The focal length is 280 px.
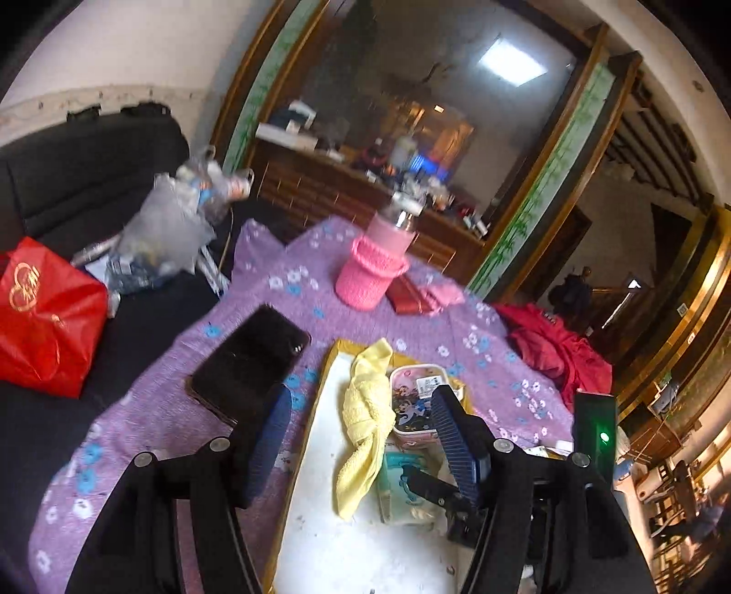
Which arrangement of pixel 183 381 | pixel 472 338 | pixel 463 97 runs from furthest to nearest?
1. pixel 463 97
2. pixel 472 338
3. pixel 183 381

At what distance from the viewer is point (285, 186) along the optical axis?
1.164 metres

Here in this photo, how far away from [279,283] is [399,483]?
29.9 centimetres

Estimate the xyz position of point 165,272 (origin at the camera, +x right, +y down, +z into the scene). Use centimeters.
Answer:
(-58.3, -12.8, 68.3)

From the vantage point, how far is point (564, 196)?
40.79 inches

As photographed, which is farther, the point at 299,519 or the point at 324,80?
the point at 324,80

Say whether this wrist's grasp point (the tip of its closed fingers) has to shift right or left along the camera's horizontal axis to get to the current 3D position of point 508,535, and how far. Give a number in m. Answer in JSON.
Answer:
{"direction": "right", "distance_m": 0.033}

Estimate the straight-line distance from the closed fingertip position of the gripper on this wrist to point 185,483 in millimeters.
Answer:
89

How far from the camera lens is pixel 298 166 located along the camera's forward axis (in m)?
1.115

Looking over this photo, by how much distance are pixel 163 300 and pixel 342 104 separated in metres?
1.174

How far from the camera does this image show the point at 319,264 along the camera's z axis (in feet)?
1.587

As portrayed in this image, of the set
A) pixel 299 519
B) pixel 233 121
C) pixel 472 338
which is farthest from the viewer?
pixel 233 121

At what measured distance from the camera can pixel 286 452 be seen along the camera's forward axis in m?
0.223

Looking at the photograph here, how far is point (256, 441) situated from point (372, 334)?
1.112 feet

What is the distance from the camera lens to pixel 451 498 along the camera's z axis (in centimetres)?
15.0

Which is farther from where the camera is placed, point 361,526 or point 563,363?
point 563,363

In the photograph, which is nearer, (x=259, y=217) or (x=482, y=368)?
(x=482, y=368)

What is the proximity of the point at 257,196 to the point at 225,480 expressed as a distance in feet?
4.481

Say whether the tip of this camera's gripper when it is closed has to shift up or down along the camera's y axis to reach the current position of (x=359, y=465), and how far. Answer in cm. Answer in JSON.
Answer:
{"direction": "down", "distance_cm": 9.5}

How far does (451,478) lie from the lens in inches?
9.26

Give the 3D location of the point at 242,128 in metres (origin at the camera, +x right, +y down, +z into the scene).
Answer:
(-0.619, -0.979, 1.138)

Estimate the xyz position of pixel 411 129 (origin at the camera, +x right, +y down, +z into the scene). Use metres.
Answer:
(0.242, -0.883, 1.108)

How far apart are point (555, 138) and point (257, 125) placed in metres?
1.387

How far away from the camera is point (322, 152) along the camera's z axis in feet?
3.724

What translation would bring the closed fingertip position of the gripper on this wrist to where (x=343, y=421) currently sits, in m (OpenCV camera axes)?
(-0.017, 0.074, 0.142)

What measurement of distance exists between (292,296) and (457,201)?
3.730 feet

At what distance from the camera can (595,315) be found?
101.93 inches
